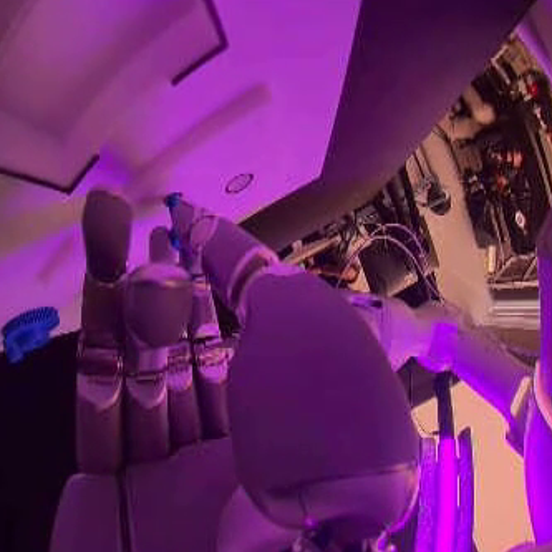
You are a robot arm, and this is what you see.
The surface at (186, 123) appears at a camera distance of 3in.
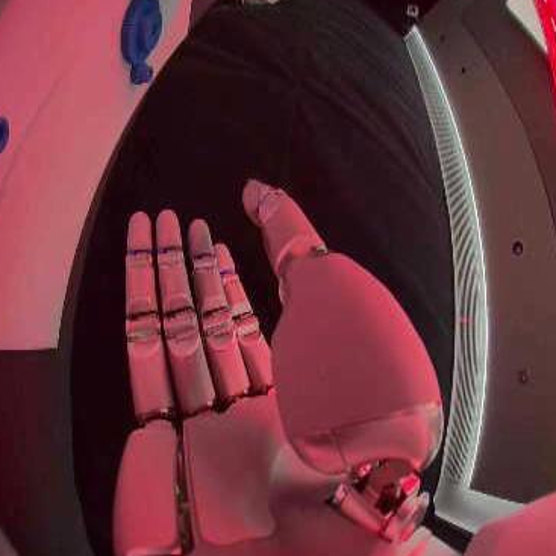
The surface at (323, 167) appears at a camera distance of 30in.
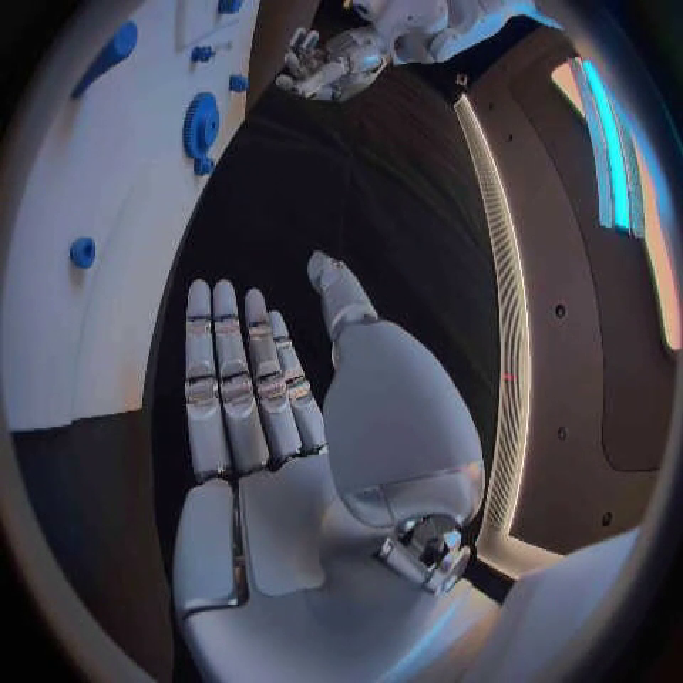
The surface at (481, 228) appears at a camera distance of 51in.
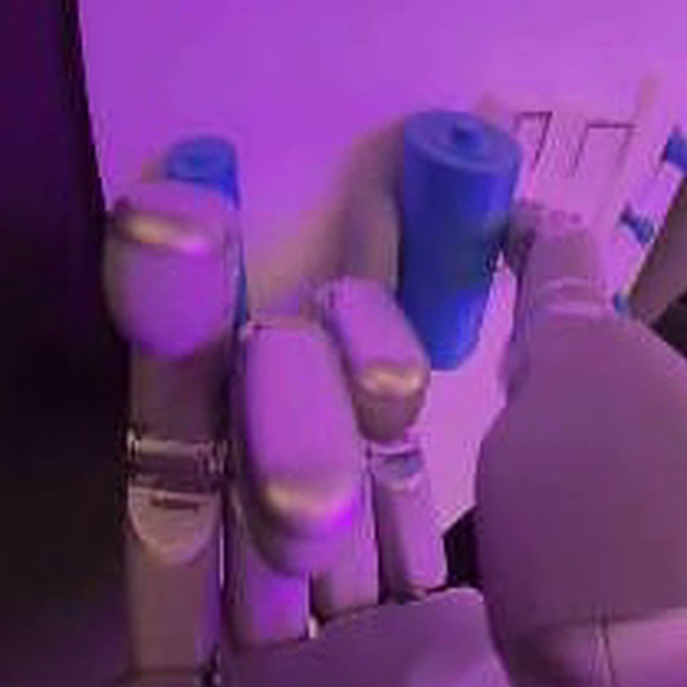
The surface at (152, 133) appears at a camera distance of 3in.
